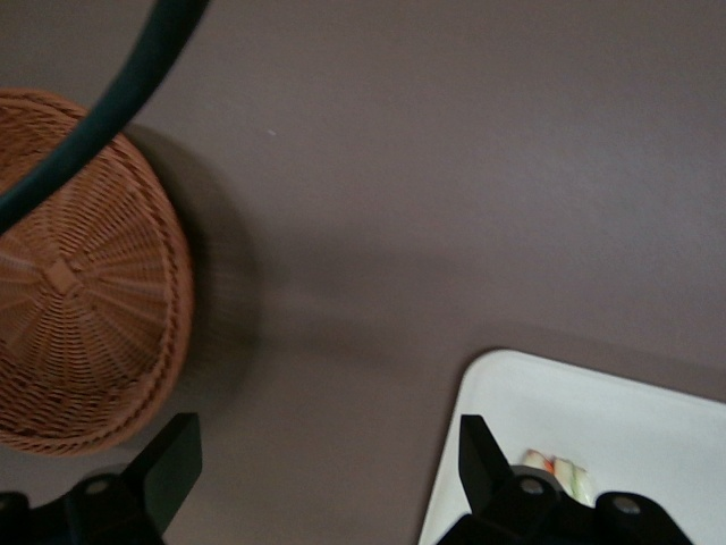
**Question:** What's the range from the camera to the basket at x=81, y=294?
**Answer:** 38.0 centimeters

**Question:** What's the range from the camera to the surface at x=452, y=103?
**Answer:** 31.9 centimeters

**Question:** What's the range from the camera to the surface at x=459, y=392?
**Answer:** 34.5 centimeters

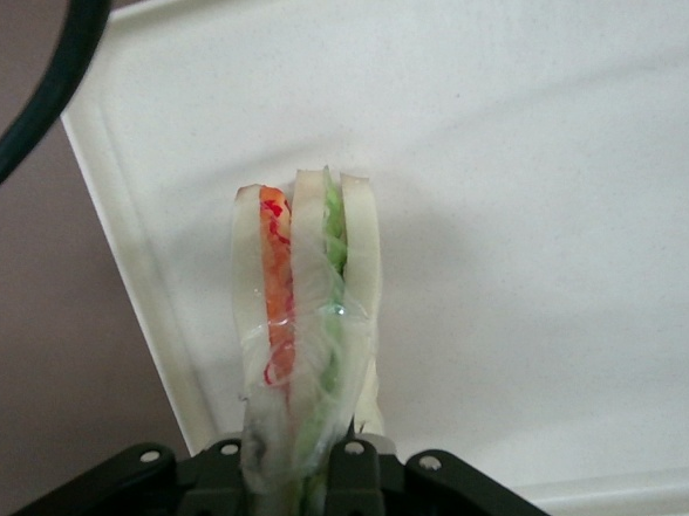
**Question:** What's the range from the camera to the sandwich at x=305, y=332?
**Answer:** 13.6 centimeters

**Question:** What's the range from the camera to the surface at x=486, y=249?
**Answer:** 19.3 centimeters

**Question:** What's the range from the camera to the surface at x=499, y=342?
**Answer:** 20.3 centimeters

